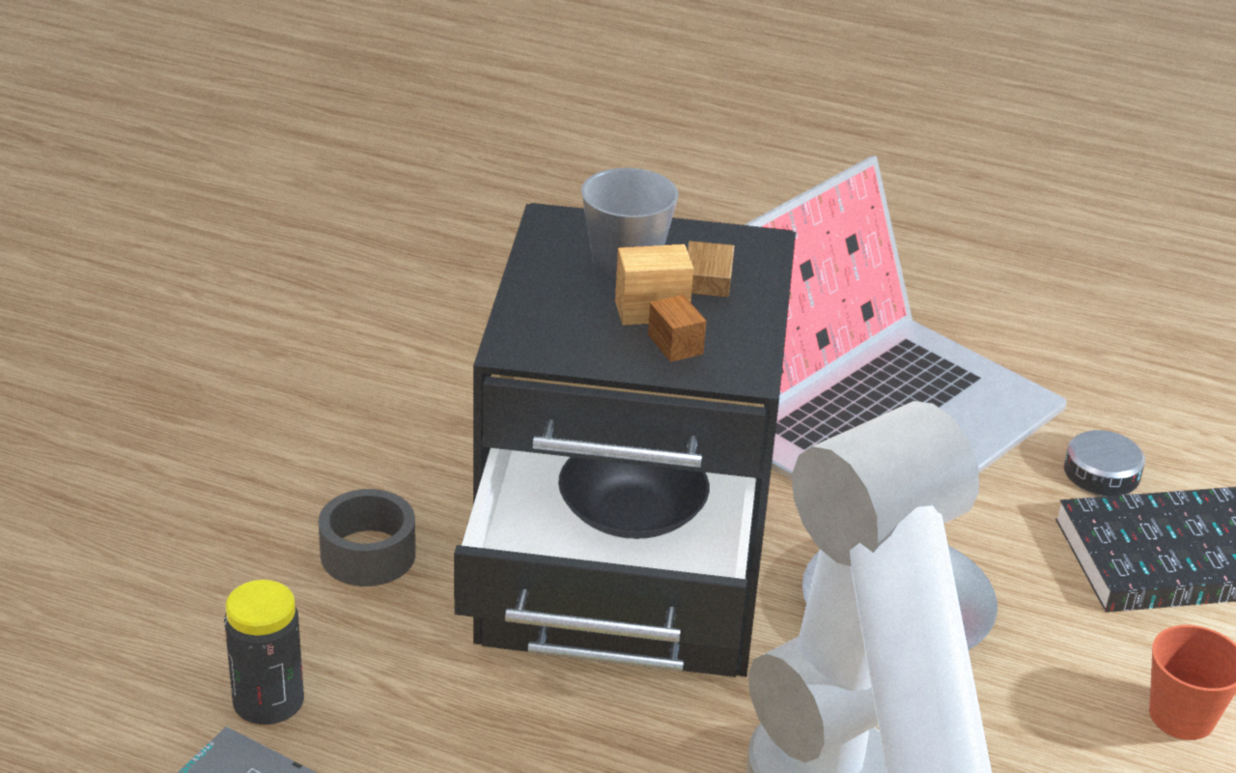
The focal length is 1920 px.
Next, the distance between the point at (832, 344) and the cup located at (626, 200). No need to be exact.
About 0.5 m.
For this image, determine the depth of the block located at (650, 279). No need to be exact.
About 1.7 m.
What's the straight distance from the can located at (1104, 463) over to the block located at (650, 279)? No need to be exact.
About 0.7 m.
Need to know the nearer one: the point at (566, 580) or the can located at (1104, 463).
The point at (566, 580).
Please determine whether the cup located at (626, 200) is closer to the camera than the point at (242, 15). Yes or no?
Yes.
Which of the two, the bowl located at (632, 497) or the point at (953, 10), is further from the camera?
The point at (953, 10).
